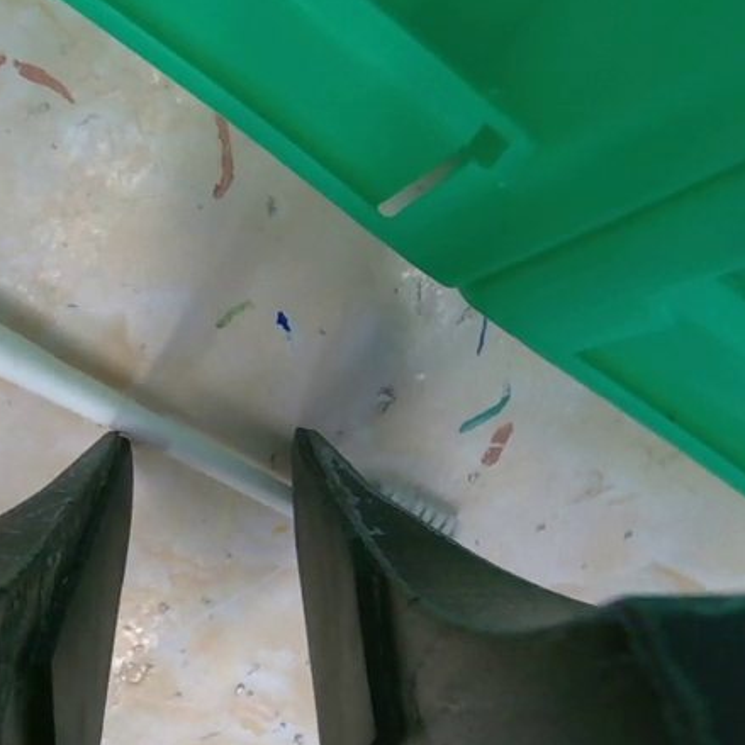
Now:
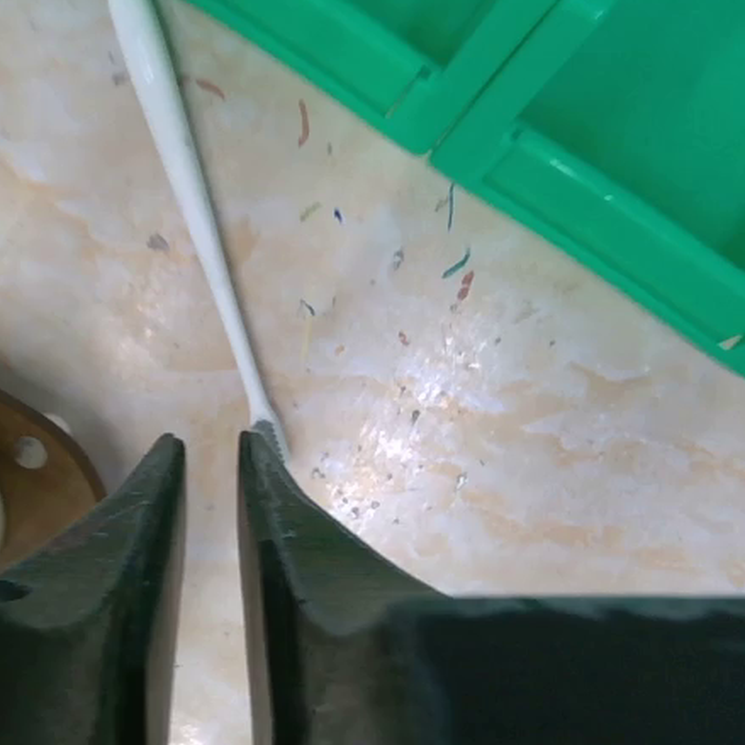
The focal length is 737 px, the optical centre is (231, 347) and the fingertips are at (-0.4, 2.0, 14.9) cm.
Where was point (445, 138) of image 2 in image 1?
[511, 270]
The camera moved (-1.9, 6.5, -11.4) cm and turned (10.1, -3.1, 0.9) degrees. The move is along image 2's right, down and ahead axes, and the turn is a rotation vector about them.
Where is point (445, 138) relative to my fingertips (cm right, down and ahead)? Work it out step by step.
In image 1: (511, 270)
Lens distortion: small
With the camera's turn undone = (511, 270) rotated by (-10.1, 3.1, -0.9) degrees = (556, 395)
Parallax in y = 395 - 138 = 257 px
Pixels from centre = 395 - 347 = 48 px
Depth = (focal length * move down - pixels from centre * move ahead) / parallax = (737 * 6.5 - 48 * (-11.4)) / 257 = (4790.5 - (-547.2)) / 257 = 5337.7 / 257 = 20.8 cm
Right of the camera = (x - centre x) * depth / focal length = (445 - 231) * 20.8 / 737 = 6.0 cm
Down from the camera = (y - centre y) * depth / focal length = (138 - 347) * 20.8 / 737 = -5.9 cm
Offset = (right, down, depth) - fingertips = (6.0, -5.9, 20.8) - (-0.4, 2.0, 14.9) = (6.4, -7.9, 5.9) cm
Between the fingers? no
